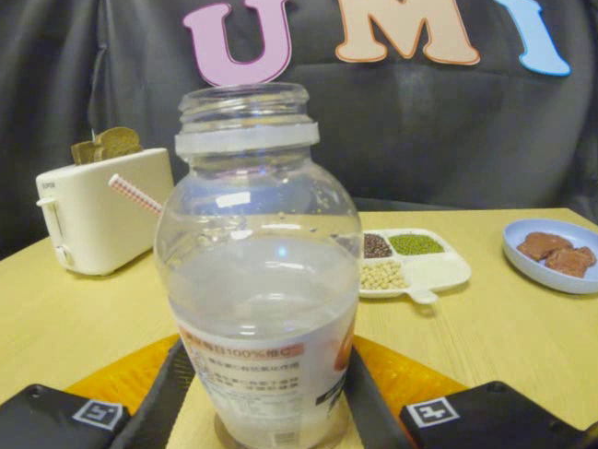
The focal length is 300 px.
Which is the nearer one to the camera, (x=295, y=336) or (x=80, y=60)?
(x=295, y=336)

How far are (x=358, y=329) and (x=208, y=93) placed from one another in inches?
8.52

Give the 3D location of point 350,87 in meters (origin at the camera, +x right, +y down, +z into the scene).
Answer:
(0.116, -0.333, 0.576)

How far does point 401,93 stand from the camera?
0.553 meters

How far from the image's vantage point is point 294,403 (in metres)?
0.089

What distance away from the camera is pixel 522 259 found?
10.21 inches

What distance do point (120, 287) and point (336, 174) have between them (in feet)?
1.660

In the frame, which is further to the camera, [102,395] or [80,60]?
[80,60]

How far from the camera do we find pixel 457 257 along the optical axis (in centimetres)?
30.6

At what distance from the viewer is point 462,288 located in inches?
10.41

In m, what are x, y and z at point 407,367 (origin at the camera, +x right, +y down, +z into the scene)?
(0.045, 0.066, 0.104)

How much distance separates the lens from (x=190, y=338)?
83 millimetres

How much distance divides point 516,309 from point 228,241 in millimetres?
275

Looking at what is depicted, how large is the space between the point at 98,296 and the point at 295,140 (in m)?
0.331

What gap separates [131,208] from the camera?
1.208 ft

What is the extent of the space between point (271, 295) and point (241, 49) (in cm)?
73.8

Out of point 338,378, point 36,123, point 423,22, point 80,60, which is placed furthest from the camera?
point 80,60

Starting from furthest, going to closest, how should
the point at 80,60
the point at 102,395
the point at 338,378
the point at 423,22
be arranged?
the point at 80,60 → the point at 423,22 → the point at 338,378 → the point at 102,395

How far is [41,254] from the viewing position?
40.2 cm

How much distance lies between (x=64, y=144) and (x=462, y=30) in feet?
3.515

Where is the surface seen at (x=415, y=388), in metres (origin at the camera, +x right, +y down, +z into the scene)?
(0.043, 0.067, 0.088)

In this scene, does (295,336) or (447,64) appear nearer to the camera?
(295,336)

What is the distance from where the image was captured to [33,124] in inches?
20.75
